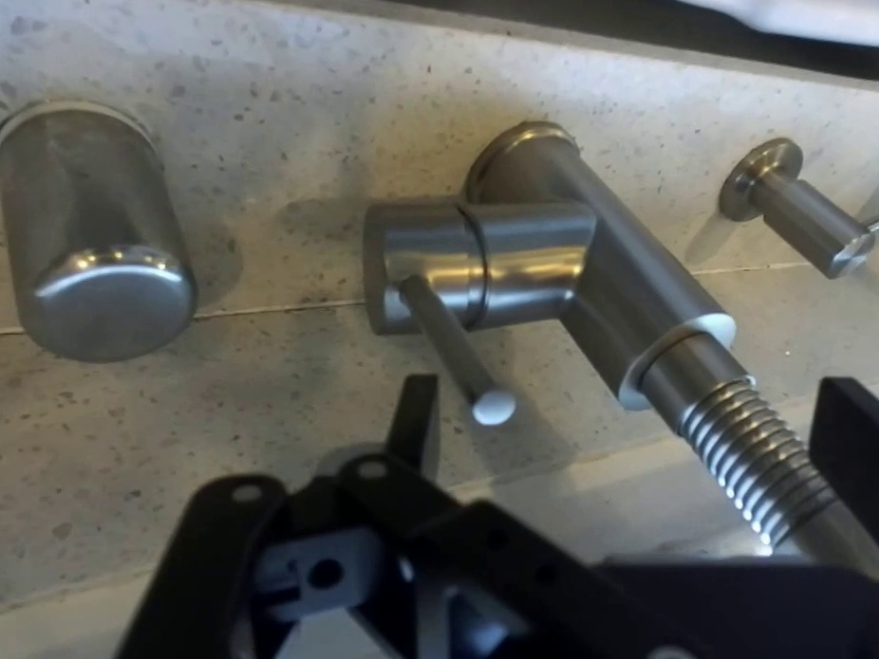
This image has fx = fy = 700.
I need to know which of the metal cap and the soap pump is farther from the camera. The soap pump
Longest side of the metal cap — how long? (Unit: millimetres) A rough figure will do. 77 millimetres
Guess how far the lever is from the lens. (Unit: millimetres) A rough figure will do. 174 millimetres
